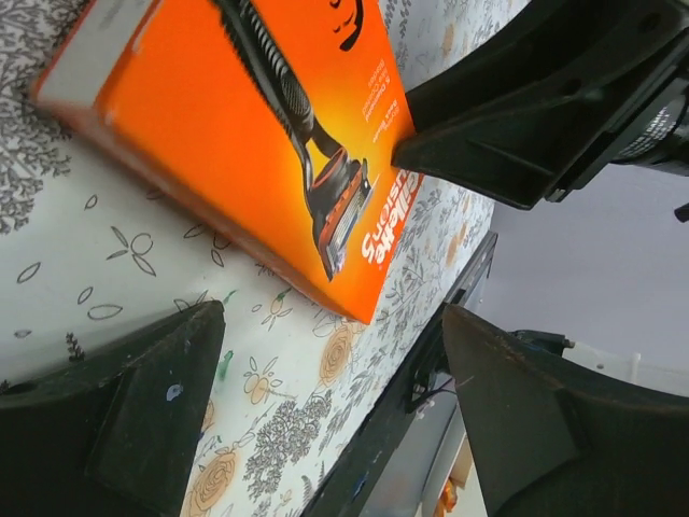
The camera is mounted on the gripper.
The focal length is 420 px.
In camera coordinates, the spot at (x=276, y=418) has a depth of 22 centimetres.
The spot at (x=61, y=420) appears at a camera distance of 6 centimetres.
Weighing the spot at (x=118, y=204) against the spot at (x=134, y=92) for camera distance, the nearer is the spot at (x=134, y=92).
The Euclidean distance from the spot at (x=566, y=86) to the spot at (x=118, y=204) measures 18 centimetres.
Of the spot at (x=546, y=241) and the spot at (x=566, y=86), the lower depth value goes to the spot at (x=566, y=86).
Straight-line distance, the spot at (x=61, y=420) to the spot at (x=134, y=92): 6 centimetres.
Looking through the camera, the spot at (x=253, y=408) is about 20 centimetres away.
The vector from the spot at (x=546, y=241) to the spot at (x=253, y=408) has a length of 65 centimetres.
